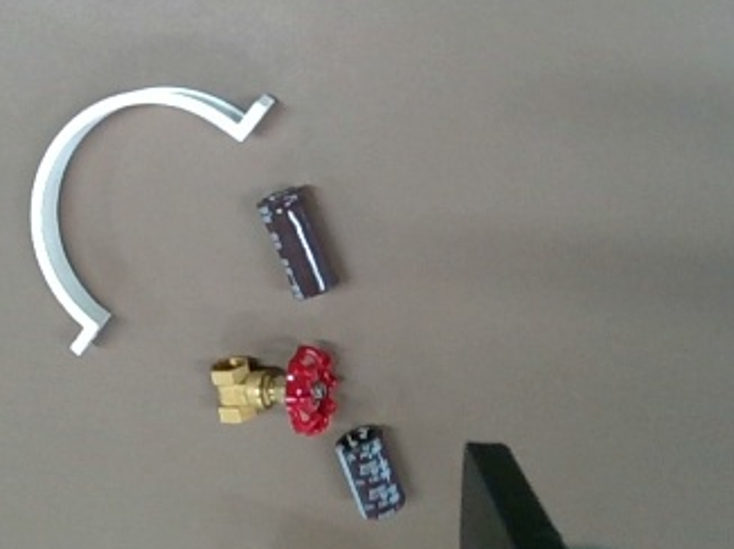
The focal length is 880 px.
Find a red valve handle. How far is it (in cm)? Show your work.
Location: (309, 370)
Edge pixels: (310, 347), (310, 435)
Size in the image = 435 - 347 = 88 px
Actual size ≈ 5.0 cm
Depth = focal length * actual size / size in the image = 880 * 5.0 / 88 = 50.0 cm
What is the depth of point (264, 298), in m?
0.541
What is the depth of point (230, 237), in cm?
53.9
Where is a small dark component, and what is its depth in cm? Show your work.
Location: (284, 208)
Edge pixels: (281, 192), (315, 295)
Size in the image = sqrt((315 - 281)^2 + (295 - 192)^2) = 108 px
Actual size ≈ 6.3 cm
Depth = focal length * actual size / size in the image = 880 * 6.3 / 108 = 51.3 cm
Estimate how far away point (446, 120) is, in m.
0.504
